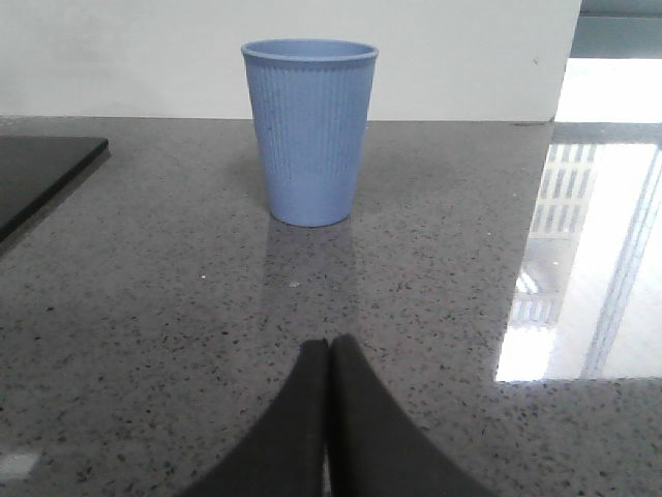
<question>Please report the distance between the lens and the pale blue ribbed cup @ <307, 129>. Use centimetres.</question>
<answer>It's 29 centimetres away.</answer>
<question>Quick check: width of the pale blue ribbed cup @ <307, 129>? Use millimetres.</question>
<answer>That'd be about 66 millimetres.</answer>
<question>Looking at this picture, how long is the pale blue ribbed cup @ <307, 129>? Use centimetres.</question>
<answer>12 centimetres or so.</answer>
